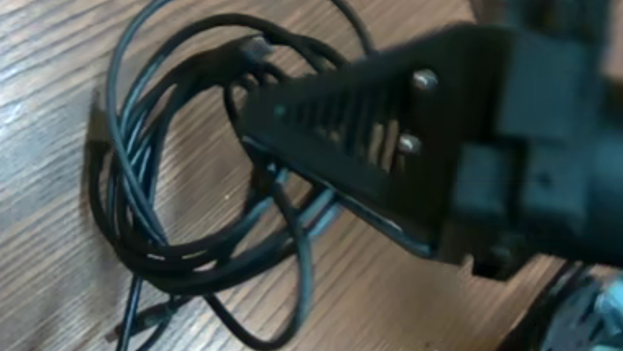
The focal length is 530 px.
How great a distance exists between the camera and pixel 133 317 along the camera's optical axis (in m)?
0.258

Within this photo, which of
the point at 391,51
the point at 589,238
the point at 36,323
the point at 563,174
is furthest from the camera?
the point at 36,323

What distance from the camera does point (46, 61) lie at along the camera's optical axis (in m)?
0.246

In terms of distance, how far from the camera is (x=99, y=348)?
25.1 cm

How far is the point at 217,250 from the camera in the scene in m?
0.203

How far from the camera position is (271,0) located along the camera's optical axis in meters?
0.317

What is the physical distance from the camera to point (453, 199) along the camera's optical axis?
141mm

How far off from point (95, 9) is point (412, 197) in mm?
192

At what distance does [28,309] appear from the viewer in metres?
0.234

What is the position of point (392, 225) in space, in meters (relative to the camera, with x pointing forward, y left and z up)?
(0.184, -0.027, -0.017)

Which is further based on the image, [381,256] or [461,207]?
[381,256]

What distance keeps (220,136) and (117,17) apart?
0.081m

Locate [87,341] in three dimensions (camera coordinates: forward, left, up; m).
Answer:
(0.248, 0.111, -0.082)

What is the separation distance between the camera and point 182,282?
204mm

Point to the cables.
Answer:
[123, 166]

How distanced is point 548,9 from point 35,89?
21.3cm

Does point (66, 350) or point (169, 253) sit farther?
point (66, 350)

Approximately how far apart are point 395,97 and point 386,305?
208 millimetres
